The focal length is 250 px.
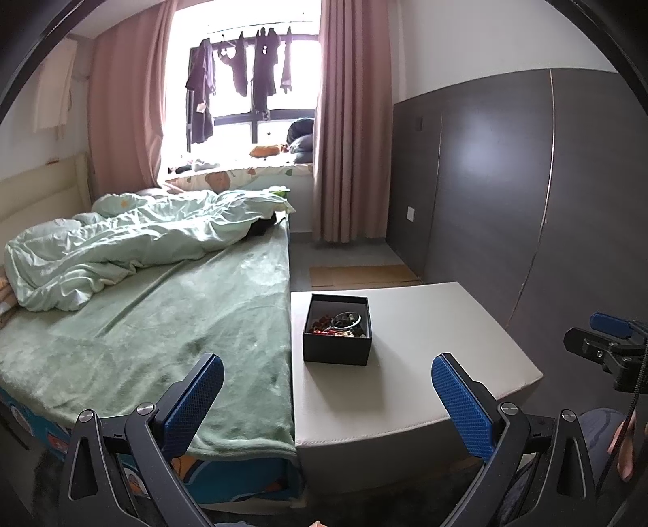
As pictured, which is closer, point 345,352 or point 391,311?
point 345,352

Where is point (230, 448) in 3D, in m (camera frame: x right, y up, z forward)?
(-0.116, -0.202, 0.239)

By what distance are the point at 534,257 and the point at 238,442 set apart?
93.1cm

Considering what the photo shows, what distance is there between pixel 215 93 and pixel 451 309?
110.40 inches

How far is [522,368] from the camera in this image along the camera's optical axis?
328 millimetres

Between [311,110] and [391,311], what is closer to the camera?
[391,311]

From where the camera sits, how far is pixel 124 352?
1.146ft

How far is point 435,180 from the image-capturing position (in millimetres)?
1198

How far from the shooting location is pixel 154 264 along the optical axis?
0.686 meters

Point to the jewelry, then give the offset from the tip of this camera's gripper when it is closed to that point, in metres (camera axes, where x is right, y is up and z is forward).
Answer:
[339,323], offset (0.024, -0.037, 0.300)

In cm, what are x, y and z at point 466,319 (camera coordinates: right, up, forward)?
(30.2, -8.0, 47.0)

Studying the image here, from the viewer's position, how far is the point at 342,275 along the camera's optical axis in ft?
5.128

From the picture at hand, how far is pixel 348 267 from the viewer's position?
1652 millimetres

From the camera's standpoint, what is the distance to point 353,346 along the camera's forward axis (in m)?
0.359

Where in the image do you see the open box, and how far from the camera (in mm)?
(337, 352), 366 mm

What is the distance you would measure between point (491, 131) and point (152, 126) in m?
2.096

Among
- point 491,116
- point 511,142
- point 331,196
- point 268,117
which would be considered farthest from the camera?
point 268,117

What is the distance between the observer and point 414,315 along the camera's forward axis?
49.3 cm

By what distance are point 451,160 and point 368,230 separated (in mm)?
969
